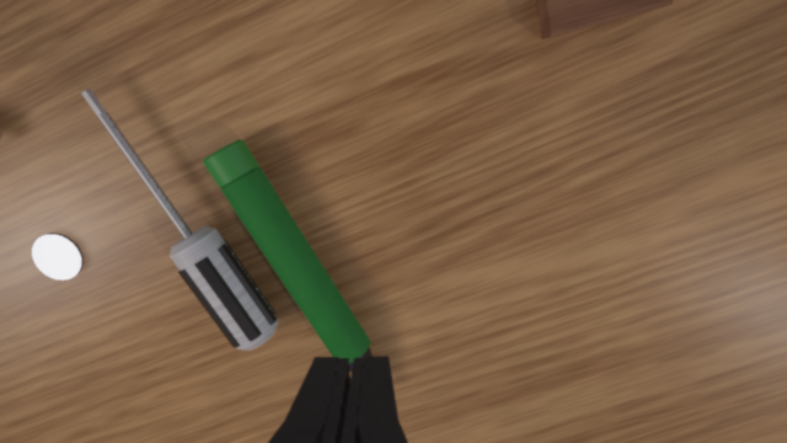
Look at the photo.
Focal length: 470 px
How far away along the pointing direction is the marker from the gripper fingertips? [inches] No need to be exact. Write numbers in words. Four inches.
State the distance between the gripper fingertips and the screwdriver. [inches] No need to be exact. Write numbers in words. Four inches.
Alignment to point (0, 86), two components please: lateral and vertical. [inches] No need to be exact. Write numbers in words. Left: six inches / up: two inches.
